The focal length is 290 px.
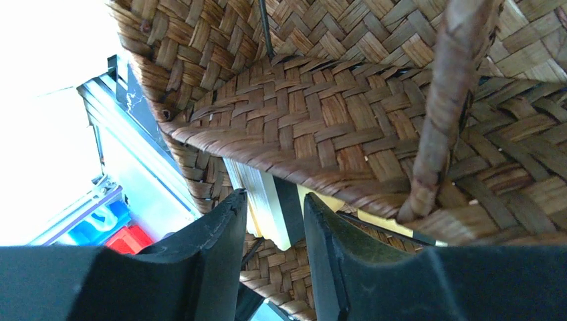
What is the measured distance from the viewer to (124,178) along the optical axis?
0.509 m

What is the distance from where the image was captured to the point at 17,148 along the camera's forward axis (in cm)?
33.4

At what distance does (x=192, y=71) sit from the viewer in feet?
0.382

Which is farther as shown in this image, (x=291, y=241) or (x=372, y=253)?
(x=291, y=241)

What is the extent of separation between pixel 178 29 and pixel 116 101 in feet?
0.986

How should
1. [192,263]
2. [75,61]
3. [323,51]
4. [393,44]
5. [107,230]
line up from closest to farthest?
1. [192,263]
2. [393,44]
3. [323,51]
4. [75,61]
5. [107,230]

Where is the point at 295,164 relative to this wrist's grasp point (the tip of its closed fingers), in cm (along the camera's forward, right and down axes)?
(-6.8, 0.7, -1.7)

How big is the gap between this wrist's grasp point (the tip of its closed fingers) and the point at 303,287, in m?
0.060

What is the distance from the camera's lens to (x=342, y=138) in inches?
3.54

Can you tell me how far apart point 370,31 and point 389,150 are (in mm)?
62

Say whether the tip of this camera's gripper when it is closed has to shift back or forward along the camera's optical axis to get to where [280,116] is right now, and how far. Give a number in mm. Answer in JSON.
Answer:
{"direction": "back", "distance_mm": 44}

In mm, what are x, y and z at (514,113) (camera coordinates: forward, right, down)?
(88, 73, -16)

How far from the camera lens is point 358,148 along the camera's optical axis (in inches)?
3.38

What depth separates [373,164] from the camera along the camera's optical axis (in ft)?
0.263

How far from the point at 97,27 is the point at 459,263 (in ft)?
1.168

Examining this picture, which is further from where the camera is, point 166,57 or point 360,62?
point 360,62

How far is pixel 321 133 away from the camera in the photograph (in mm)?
93

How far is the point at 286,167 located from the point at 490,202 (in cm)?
4.9

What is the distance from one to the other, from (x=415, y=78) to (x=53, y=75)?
13.33 inches

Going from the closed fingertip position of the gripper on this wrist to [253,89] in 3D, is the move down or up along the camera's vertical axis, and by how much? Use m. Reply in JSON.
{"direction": "up", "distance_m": 0.050}

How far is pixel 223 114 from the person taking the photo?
0.372 feet

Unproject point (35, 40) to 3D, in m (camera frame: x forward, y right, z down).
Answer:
(0.241, -0.205, -0.104)

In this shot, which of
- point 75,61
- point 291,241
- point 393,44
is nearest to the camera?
point 393,44

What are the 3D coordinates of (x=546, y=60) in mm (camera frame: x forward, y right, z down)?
(92, 86, -33)

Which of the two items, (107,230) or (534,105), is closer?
(534,105)

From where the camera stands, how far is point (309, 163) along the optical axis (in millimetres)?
82
